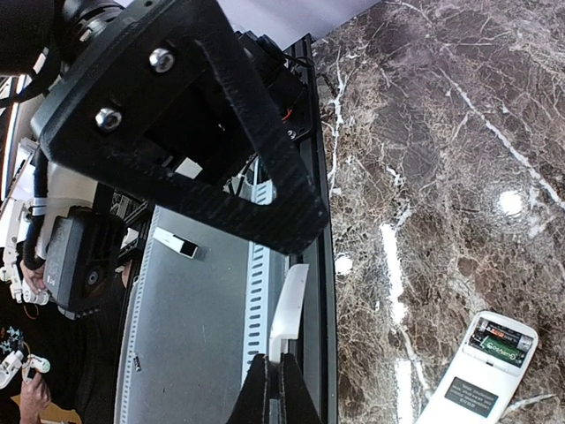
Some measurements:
Range to the surface at (115, 225)?
14.3 cm
Of the surface at (264, 147) and the surface at (297, 34), is the latter farther from the camera? (yes/no)
Yes
Estimate the depth separation of the surface at (403, 41) relative to the surface at (426, 253).
12.3 cm
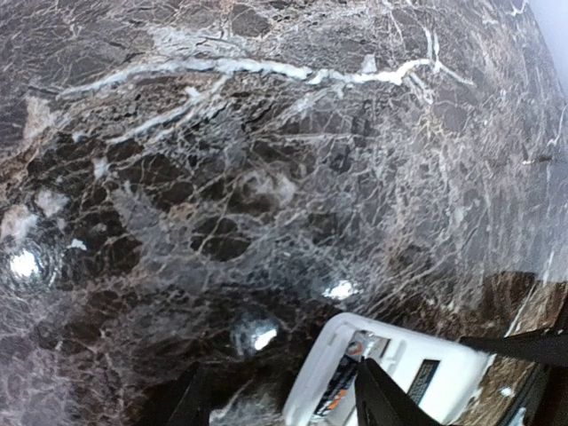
Range to the surface at (159, 124)?
9.2 cm
Of the surface at (189, 392) and the surface at (372, 180), is the latter farther from the camera? (yes/no)
Yes
